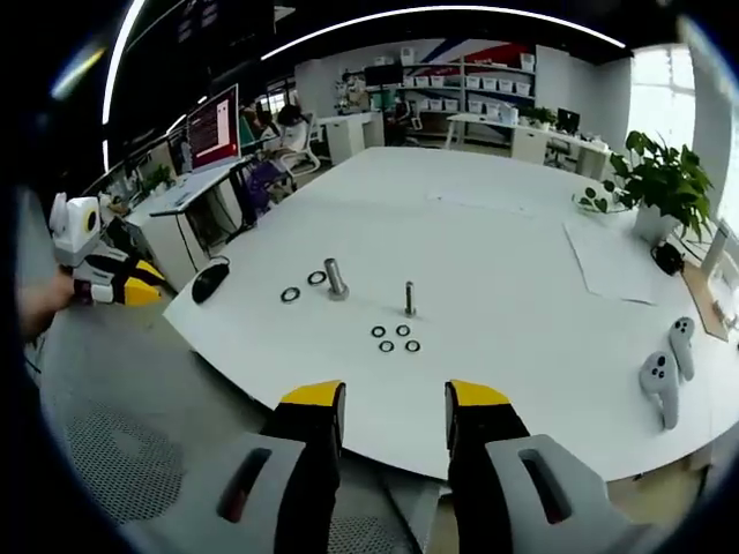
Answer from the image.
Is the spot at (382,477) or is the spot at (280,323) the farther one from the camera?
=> I'd go with the spot at (280,323).
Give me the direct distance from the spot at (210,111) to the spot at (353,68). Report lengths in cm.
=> 531.7 centimeters or so.
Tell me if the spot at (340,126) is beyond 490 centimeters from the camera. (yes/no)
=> no
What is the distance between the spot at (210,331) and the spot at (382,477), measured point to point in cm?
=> ~35.8 centimeters
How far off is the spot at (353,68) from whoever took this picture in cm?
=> The spot at (353,68) sits about 391.0 centimeters away.
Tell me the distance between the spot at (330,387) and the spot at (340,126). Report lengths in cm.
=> My estimate is 388.8 centimeters.
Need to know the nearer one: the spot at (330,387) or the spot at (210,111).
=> The spot at (330,387) is closer.
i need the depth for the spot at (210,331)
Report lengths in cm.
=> 34.0 centimeters or so.
